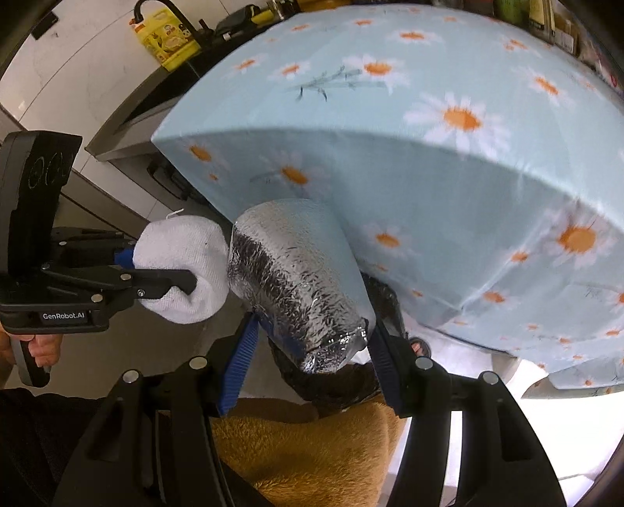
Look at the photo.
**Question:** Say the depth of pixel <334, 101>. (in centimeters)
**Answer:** approximately 11.6cm

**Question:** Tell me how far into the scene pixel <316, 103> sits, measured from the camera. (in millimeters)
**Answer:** approximately 120mm

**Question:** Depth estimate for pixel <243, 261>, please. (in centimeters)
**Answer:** approximately 11.2cm

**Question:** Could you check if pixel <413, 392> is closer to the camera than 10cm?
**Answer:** yes

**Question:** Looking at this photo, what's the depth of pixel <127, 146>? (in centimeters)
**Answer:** approximately 25.7cm

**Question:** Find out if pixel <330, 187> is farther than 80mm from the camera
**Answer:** yes

